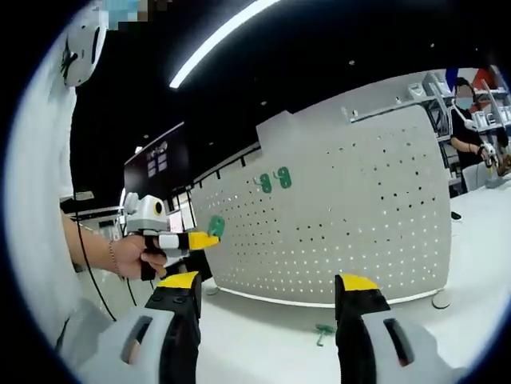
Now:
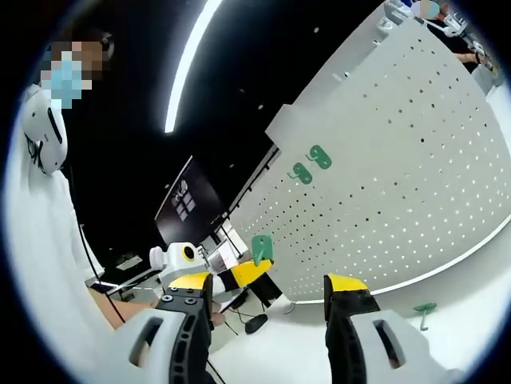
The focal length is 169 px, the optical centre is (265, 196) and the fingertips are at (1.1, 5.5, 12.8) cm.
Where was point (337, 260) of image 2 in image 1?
[266, 263]
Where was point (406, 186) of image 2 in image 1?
[353, 226]
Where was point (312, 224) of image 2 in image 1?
[257, 226]
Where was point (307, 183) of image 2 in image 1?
[266, 193]
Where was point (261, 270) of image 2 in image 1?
[209, 242]
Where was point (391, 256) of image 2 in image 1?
[311, 277]
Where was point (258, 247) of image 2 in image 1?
[214, 225]
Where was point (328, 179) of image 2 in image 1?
[284, 197]
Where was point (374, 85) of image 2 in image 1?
[353, 144]
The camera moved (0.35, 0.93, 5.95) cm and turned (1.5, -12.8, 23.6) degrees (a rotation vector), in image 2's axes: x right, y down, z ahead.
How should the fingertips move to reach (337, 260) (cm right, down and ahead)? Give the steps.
In image 1: (266, 263)
Lens distortion: too large to triangulate
Depth ≈ 32.3 cm
Right of the camera ≈ 15.4 cm
Down from the camera ≈ 13.8 cm
Offset = (right, down, depth) - fingertips = (15.4, 13.8, 32.3) - (1.1, 5.5, 12.8) = (14.3, 8.3, 19.5) cm
Between the fingers? no
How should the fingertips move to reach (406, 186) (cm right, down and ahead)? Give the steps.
In image 1: (353, 226)
Lens distortion: too large to triangulate
Depth ≈ 18.9 cm
Right of the camera ≈ 21.3 cm
Down from the camera ≈ -1.4 cm
Offset = (right, down, depth) - fingertips = (21.3, -1.4, 18.9) - (1.1, 5.5, 12.8) = (20.2, -6.9, 6.1) cm
Between the fingers? no
